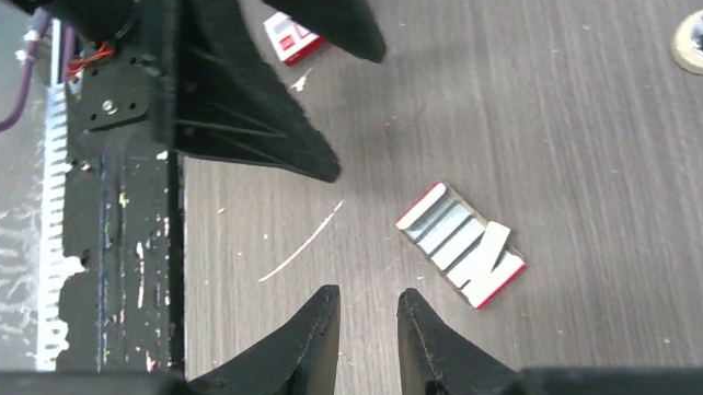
- How wide does the open white-and-red box measure? Tell me briefly.
- Close to 4.1 centimeters.
- What distance is the open white-and-red box from the camera at? Tell me briefly.
- I'd estimate 28.4 centimeters.
- Estimate the actual length of the open white-and-red box. Tell me briefly.
- Approximately 7.2 centimeters.
